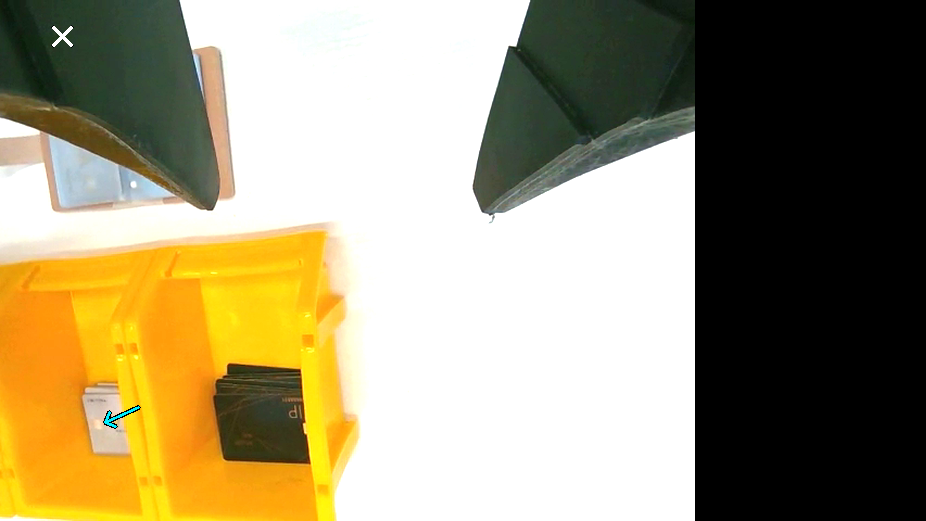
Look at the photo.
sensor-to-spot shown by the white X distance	6 cm.
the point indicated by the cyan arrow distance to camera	38 cm.
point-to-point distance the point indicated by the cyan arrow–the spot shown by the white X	39 cm.
